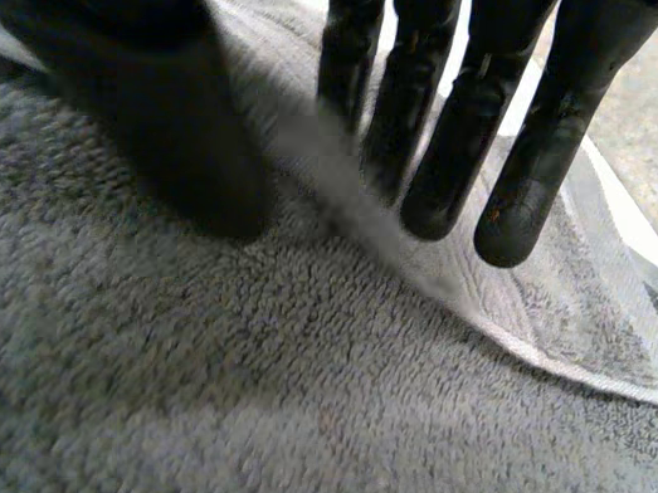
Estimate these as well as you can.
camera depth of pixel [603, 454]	124 mm.
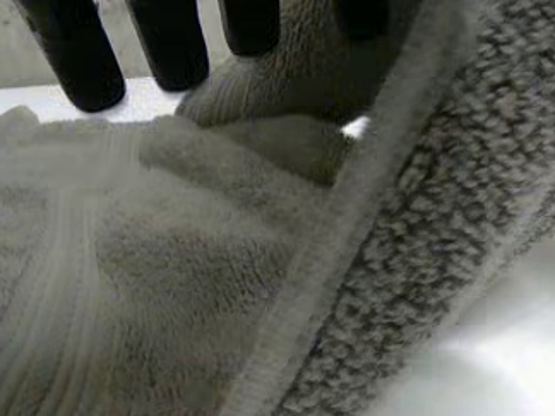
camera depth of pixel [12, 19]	639 mm.
